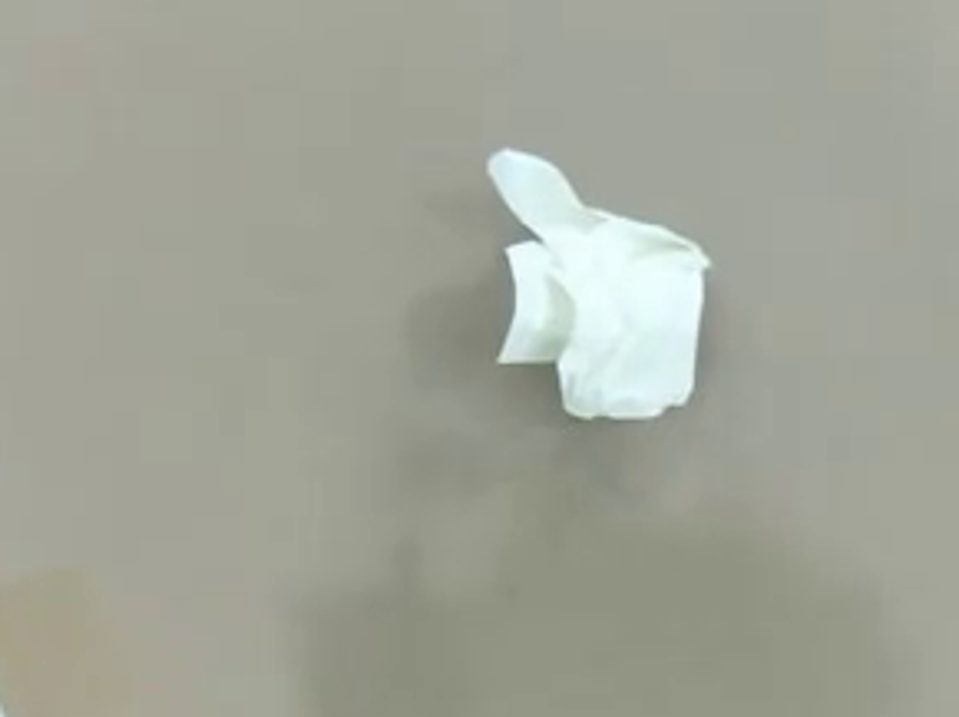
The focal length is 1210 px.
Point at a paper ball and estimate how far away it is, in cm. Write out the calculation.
Pixel: (600, 308)
Edge pixels: (510, 285), (706, 285)
Apparent span = 706 - 510 = 196 px
Physical span ≈ 5.1 cm
Depth = focal length · physical span / apparent span = 1210 · 5.1 / 196 = 31.5 cm
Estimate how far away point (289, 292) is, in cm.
32.5
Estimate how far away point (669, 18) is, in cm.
33.0
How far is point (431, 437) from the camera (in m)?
0.33
